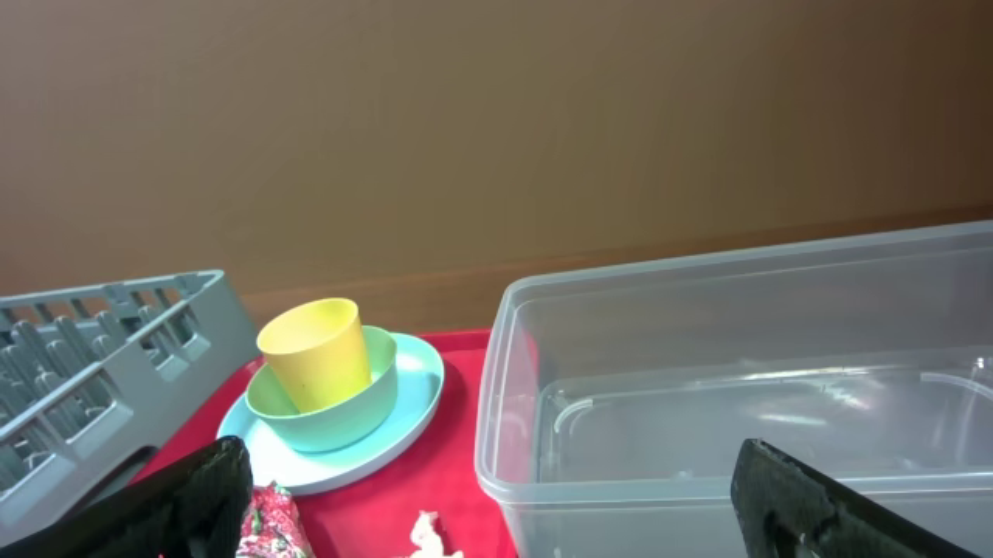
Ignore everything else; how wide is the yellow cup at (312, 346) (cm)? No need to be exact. I'd estimate 6 centimeters.
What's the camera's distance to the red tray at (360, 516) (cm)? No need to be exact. Estimated at 32 centimeters.
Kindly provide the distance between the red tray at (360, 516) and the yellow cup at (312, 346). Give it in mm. Roughly 114 millimeters in a straight line.
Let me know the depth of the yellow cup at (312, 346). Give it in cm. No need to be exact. I'd estimate 34 centimeters.
